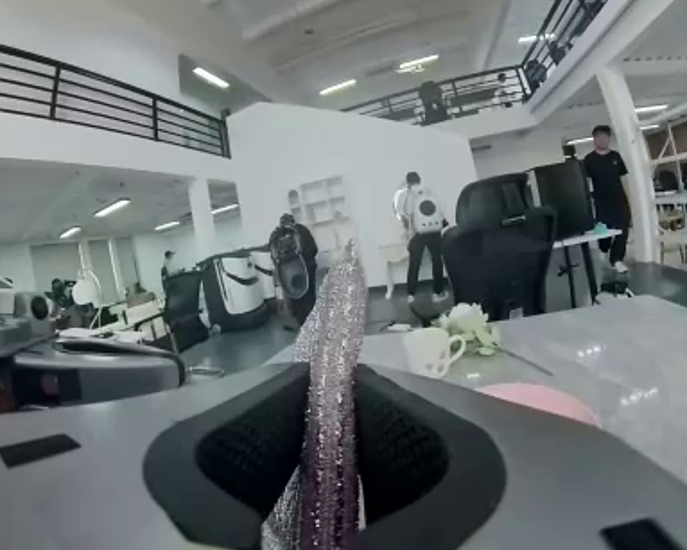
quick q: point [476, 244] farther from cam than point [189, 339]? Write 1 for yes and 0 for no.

0

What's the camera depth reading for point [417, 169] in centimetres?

362 cm

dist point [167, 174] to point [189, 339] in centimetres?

251 cm

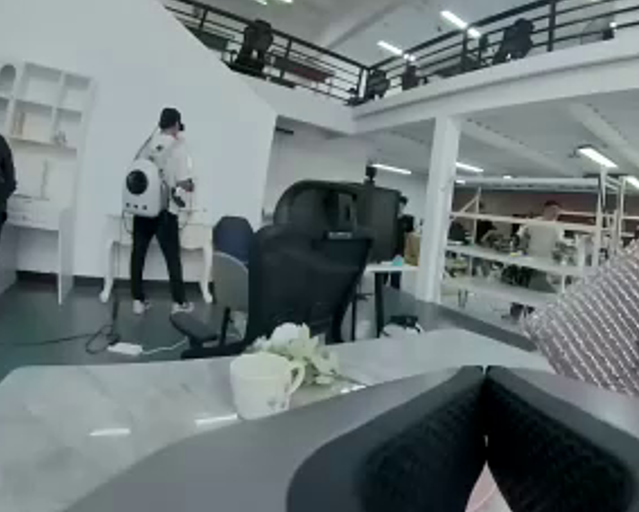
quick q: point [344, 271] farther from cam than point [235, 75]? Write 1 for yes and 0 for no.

0

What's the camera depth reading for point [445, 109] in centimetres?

360 cm

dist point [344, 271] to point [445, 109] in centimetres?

320 cm

